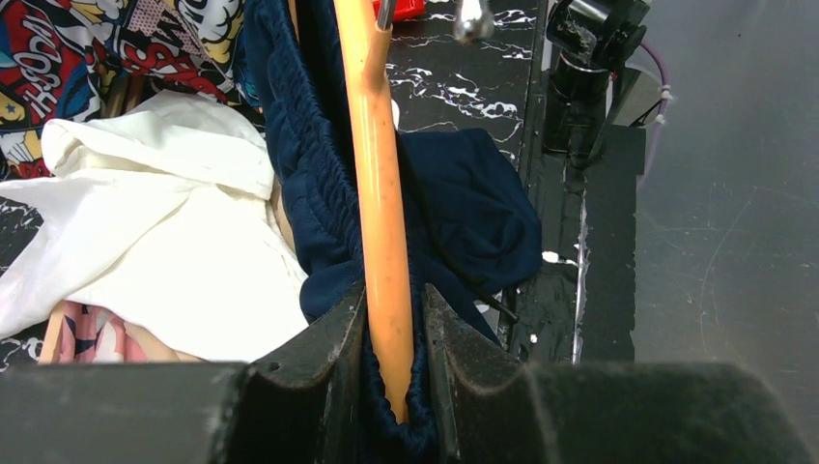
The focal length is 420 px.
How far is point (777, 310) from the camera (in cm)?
40.0
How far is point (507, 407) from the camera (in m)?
0.04
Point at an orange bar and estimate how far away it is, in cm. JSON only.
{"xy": [365, 41], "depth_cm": 9.7}
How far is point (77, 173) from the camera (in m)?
0.42
